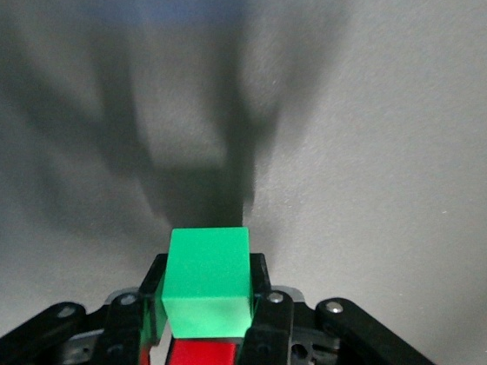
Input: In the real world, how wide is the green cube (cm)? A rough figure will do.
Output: approximately 3 centimetres
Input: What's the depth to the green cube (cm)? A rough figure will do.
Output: approximately 13 centimetres
